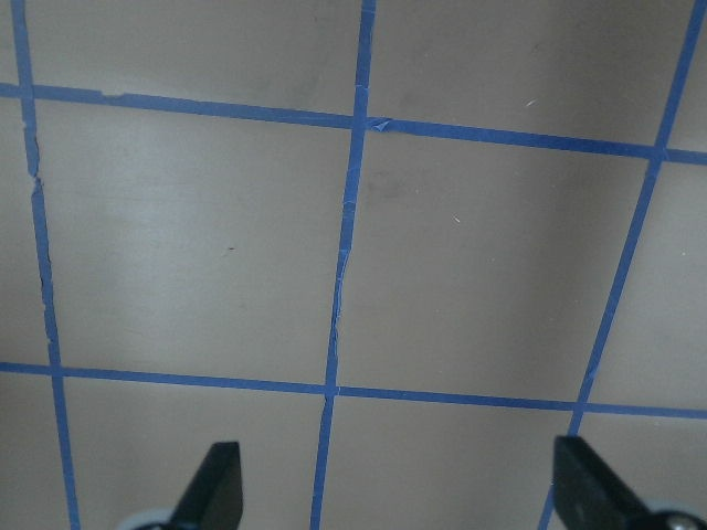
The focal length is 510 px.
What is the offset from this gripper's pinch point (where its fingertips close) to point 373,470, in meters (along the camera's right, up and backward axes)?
(0.006, -0.142, -0.342)

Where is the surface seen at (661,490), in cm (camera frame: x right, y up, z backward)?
(31.4, -23.0, -52.3)

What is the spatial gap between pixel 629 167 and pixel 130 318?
0.427m

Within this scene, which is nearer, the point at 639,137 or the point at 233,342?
the point at 639,137

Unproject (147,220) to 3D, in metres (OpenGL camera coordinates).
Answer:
(-0.165, 0.037, -0.408)

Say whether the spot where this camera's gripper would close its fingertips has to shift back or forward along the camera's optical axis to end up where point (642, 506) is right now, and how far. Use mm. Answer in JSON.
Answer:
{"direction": "back", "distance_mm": 49}

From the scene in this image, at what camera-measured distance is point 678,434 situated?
0.499 meters

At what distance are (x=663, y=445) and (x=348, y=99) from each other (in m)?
0.448

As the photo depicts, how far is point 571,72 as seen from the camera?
0.378 meters

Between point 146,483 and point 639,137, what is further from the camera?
point 146,483

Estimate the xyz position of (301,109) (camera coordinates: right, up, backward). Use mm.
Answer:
(-40, 117, -382)

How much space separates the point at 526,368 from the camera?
1.532 feet

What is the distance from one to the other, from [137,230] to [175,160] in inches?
2.59

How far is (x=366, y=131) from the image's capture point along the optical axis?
1.276 feet

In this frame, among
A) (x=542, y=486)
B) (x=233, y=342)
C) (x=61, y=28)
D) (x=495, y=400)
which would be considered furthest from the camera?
(x=542, y=486)

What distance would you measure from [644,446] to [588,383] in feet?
0.331

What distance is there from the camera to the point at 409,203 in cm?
41.0

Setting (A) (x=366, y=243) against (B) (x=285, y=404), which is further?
(B) (x=285, y=404)

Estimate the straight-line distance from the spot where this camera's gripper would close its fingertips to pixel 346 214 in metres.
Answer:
0.271

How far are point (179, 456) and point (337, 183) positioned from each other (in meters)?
0.304

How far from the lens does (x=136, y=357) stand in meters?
0.450

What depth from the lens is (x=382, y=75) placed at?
0.375 metres

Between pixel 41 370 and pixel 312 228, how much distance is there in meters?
0.275

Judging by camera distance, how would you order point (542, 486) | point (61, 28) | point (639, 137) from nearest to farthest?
point (61, 28) < point (639, 137) < point (542, 486)

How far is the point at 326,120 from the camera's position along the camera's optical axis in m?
0.385

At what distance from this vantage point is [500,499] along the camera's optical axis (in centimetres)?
52.1

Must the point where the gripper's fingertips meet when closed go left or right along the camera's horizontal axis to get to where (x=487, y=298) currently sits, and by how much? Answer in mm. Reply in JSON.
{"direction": "right", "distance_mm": 102}
